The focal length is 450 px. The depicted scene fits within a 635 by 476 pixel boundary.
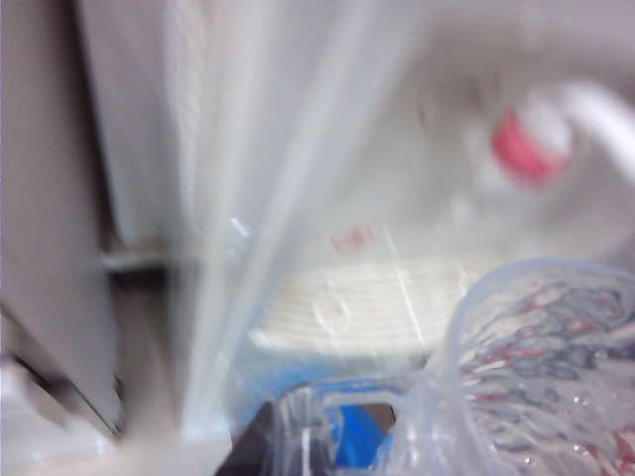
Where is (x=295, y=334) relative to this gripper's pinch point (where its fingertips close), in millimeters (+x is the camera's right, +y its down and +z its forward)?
(-11, 24, 199)

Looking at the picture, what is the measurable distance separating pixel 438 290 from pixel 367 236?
95mm

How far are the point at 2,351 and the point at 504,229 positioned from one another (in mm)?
321

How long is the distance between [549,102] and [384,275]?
211mm

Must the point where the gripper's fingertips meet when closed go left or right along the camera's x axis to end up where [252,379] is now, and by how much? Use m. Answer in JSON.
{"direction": "left", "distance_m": 0.047}

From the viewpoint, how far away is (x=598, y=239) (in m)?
0.307

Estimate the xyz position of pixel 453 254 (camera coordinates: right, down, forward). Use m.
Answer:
(0.095, 0.011, 0.335)

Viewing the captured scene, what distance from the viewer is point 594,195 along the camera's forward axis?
285 mm

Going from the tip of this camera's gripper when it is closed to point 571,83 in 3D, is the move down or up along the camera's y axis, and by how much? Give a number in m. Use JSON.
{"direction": "up", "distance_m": 0.083}

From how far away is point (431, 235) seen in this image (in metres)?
0.297

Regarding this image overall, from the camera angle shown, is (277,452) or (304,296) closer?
(277,452)

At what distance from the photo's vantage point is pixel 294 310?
29.9 cm

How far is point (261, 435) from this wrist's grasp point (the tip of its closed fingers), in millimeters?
12

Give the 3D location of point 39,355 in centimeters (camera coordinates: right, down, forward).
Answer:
(-19.7, 8.0, 31.1)

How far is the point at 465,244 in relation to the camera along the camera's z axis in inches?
12.67

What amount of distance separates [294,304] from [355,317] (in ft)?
0.146

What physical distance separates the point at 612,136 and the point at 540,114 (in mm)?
23

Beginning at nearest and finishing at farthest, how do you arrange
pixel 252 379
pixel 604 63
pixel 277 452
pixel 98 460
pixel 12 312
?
pixel 277 452 < pixel 604 63 < pixel 12 312 < pixel 252 379 < pixel 98 460

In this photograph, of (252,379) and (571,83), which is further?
(252,379)

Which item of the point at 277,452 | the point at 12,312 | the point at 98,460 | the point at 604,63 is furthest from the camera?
the point at 98,460

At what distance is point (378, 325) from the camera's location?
1.030 feet

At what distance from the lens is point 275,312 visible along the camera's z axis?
0.964 ft

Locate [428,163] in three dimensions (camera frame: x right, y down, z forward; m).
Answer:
(0.051, -0.038, 0.223)

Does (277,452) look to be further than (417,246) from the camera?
No

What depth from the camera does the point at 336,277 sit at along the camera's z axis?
1.039 ft

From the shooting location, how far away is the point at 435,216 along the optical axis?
10.82 inches

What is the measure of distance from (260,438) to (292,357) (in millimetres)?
221
